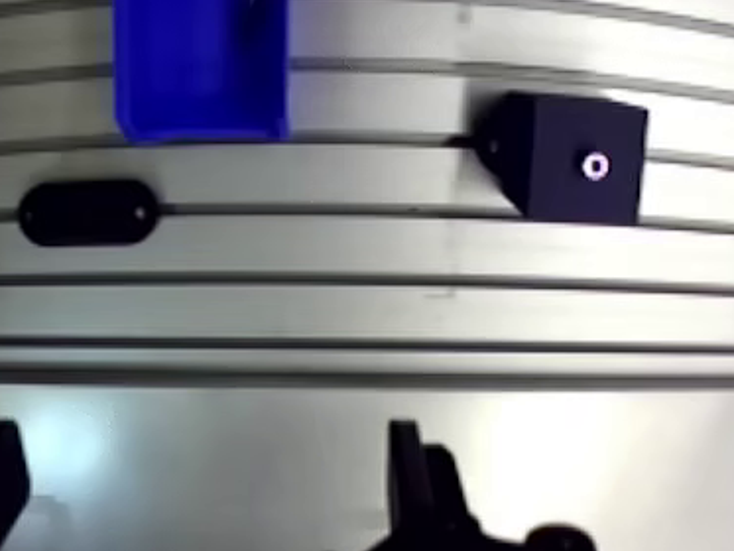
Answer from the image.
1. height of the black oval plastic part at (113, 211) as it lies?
About 2.2 cm
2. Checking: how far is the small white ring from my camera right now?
About 42.9 cm
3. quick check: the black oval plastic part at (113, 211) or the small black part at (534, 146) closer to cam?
The small black part
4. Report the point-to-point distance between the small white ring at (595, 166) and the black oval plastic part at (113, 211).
About 31.7 cm
